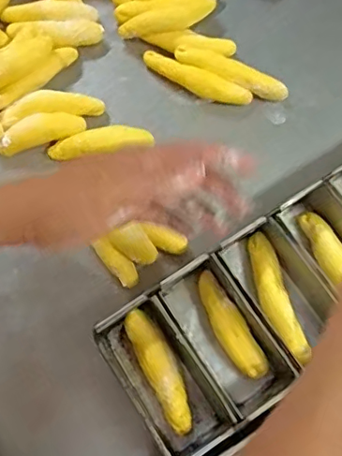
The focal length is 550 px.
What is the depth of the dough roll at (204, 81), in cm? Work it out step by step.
Endpoints: (142, 59), (250, 103)
Physical size ≈ 15.2 cm
Size in pixels = √((250 − 142)² + (103 − 59)²) = 117 px
Depth = focal length × physical size ÷ size in pixels = 550 × 15.2 ÷ 117 = 71.5 cm
